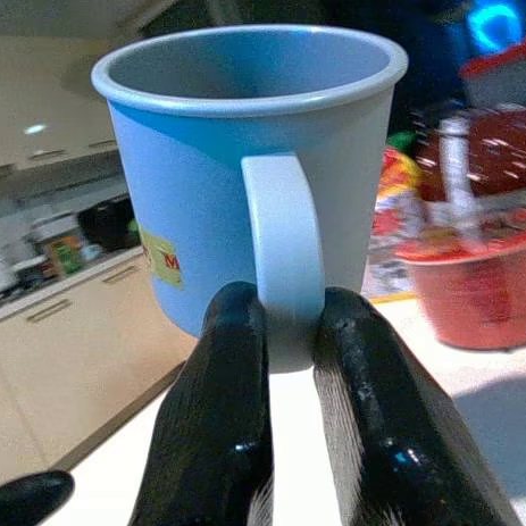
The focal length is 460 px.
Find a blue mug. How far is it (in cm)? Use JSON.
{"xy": [249, 159], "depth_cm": 10.1}
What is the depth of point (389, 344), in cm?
7.0
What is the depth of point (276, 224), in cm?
8.6
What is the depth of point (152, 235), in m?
0.14
